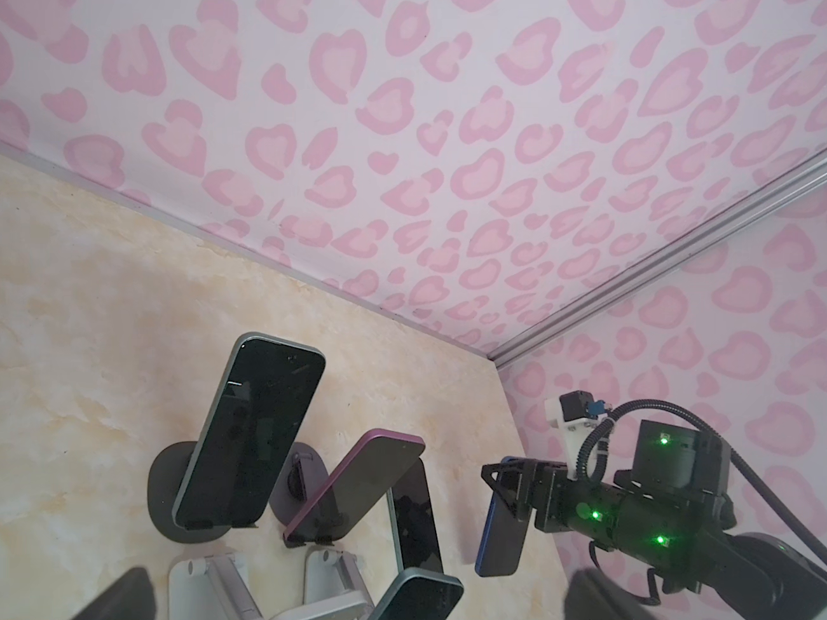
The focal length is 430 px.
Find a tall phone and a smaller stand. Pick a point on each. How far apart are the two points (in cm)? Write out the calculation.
Tall phone: pixel (276, 369), depth ≈ 29.6 cm
Smaller stand: pixel (306, 472), depth ≈ 44.2 cm
Difference across the image ≈ 10.6 cm
Depth difference = 44.2 - 29.6 = 14.6 cm
Total distance = sqrt(difference across the image^2 + depth difference^2) = sqrt(10.6^2 + 14.6^2) = 18.0 cm
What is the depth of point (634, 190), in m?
0.622
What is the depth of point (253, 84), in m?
0.423
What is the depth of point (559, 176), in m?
0.581
